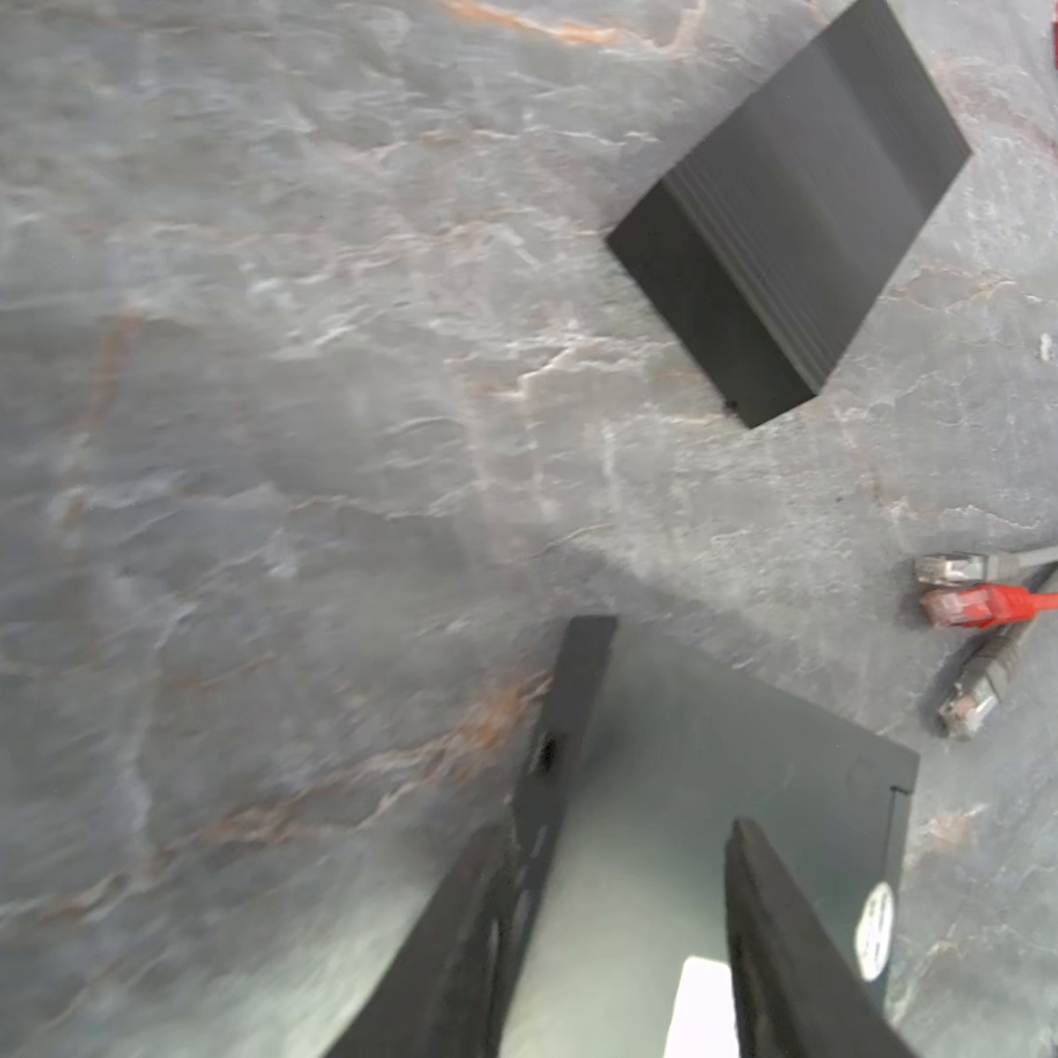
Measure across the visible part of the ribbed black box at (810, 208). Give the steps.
True span ≈ 6.4 cm
Edges: (728, 117), (882, 286)
Apparent span = √((882 − 728)² + (286 − 117)²) = 229 px
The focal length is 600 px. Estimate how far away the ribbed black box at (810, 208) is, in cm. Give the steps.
Distance from the camera = focal length × true span ÷ apparent span = 600 × 6.4 ÷ 229 = 16.8 cm
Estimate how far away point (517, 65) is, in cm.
16.1
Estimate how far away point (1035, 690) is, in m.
0.236
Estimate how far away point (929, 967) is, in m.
0.187
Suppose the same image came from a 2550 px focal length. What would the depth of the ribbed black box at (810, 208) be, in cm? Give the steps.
Distance from the camera = focal length × true span ÷ apparent span = 2550 × 6.4 ÷ 229 = 71.3 cm
